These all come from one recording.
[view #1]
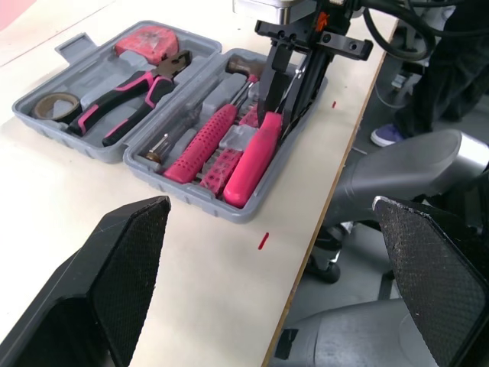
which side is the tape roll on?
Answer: Left
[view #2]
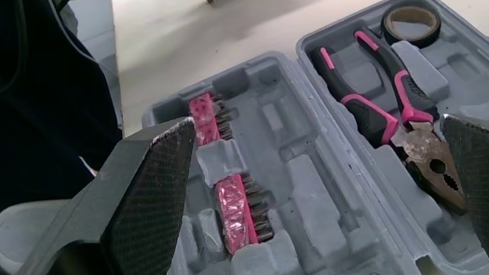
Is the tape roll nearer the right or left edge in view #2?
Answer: Right
